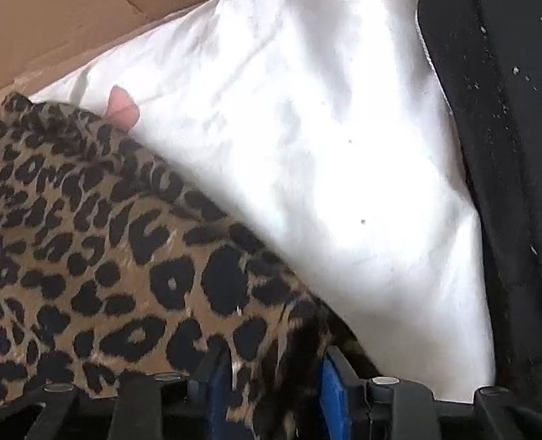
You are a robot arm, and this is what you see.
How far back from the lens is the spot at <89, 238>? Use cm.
21.7 cm.
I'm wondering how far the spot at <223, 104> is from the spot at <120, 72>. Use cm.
11.0 cm.
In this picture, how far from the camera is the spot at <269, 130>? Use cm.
23.4 cm.
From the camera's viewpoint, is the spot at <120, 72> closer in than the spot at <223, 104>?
No.
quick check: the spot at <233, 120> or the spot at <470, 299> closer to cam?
The spot at <470, 299>.
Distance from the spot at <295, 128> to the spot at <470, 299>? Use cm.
11.2 cm.
